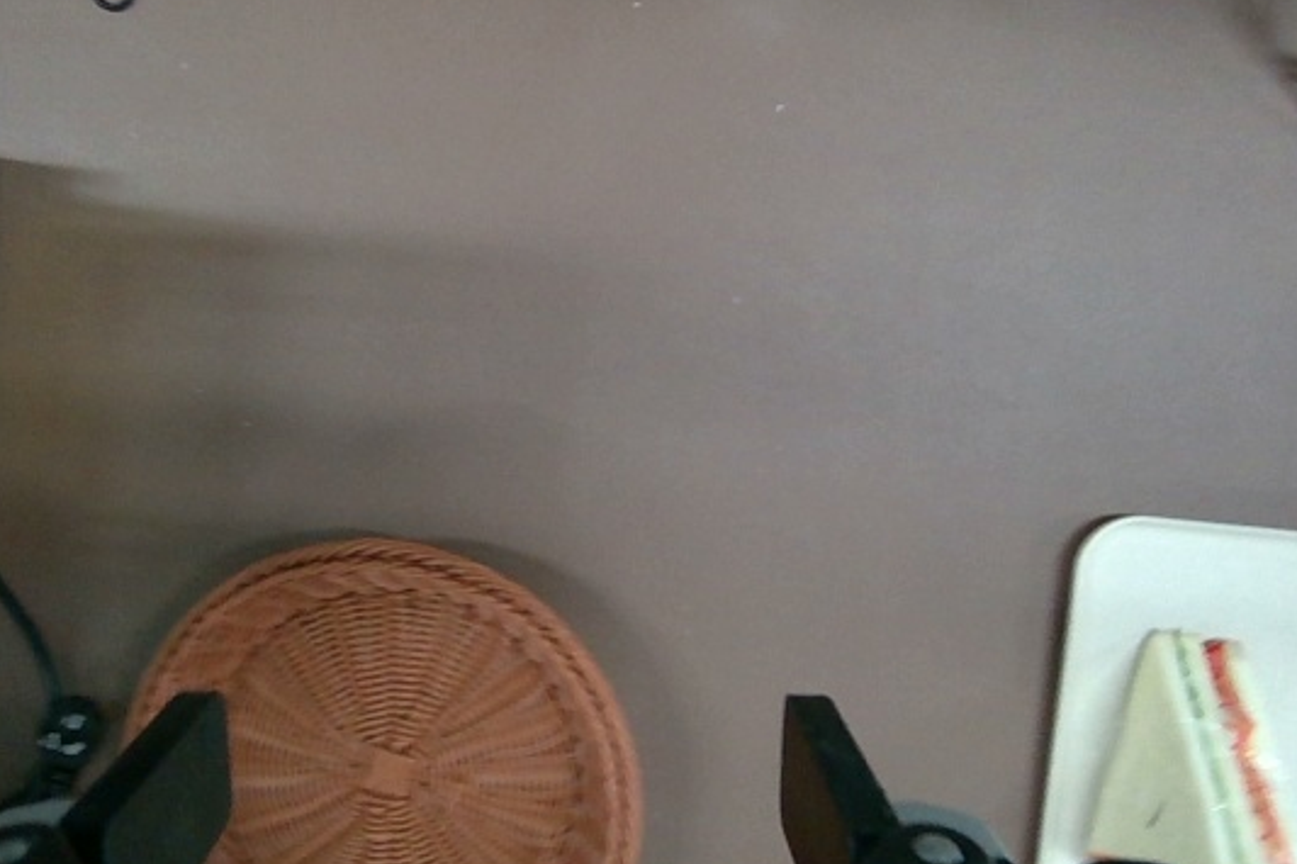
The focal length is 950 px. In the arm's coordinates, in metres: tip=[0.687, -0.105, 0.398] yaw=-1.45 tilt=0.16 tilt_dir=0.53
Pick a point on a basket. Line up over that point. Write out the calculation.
Basket: pixel (439, 780)
Where the gripper would land: (604, 479)
Gap right in the image ≈ -0.100 m
Gap up in the image ≈ -0.176 m
Image right, in the arm's axes = (cos(yaw), sin(yaw)) = (cos(-1.45), sin(-1.45)) = (0.121, -0.993)
Image up, in the arm's axes = (-sin(yaw), cos(yaw)) = (0.993, 0.121)
Move = gap right * image right + gap up * image up = -0.100 * (0.121, -0.993) + (-0.176) * (0.993, 0.121) = (-0.187, 0.078) m
New position = tip + move = (0.687, -0.105) + (-0.187, 0.078) = (0.500, -0.027) m
Length of the move = sqrt((-0.187)^2 + 0.078^2) = 0.203 m
Lined up before moving (within 0.02 m)? 0.203 >= 0.02, so no
